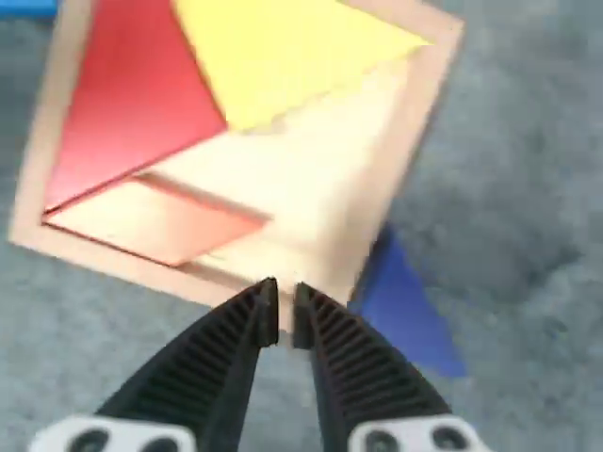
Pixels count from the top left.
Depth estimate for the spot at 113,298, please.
around 6.5 inches
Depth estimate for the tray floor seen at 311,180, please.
around 6.1 inches
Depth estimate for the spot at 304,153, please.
around 6.0 inches
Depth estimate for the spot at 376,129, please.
around 6.0 inches
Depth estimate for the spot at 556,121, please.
around 6.1 inches
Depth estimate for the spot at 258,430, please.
around 7.0 inches
